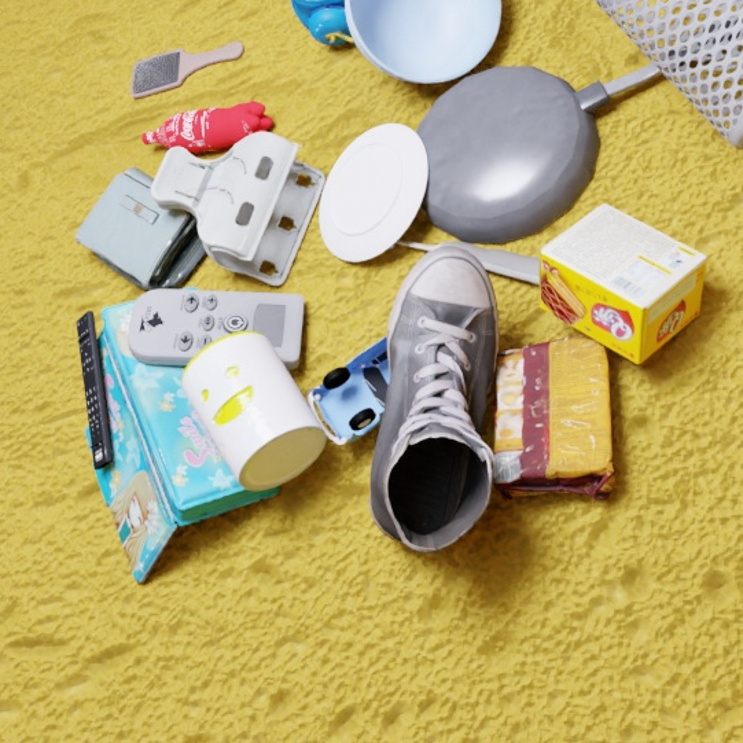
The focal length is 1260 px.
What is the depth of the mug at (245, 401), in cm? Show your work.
Edges: (210, 343), (295, 477)
Actual span parallel to the image plane ≈ 13.1 cm
Apparent span = √((295 − 210)² + (477 − 343)²) = 159 px
Depth = focal length × actual span ÷ apparent span = 1260 × 13.1 ÷ 159 = 103.8 cm
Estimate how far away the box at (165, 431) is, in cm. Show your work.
Edges: (96, 314), (226, 513)
Actual span parallel to the image plane ≈ 20.9 cm
Apparent span = √((226 − 96)² + (513 − 314)²) = 238 px
Depth = focal length × actual span ÷ apparent span = 1260 × 20.9 ÷ 238 = 110.6 cm
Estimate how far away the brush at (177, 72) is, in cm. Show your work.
Edges: (131, 82), (243, 49)
Actual span parallel to the image plane ≈ 12.5 cm
Apparent span = √((243 − 131)² + (82 − 49)²) = 117 px
Depth = focal length × actual span ÷ apparent span = 1260 × 12.5 ÷ 117 = 134.6 cm
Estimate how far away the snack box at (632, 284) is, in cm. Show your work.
Edges: (549, 241), (690, 322)
Actual span parallel to the image plane ≈ 12.8 cm
Apparent span = √((690 − 549)² + (322 − 241)²) = 163 px
Depth = focal length × actual span ÷ apparent span = 1260 × 12.8 ÷ 163 = 98.9 cm
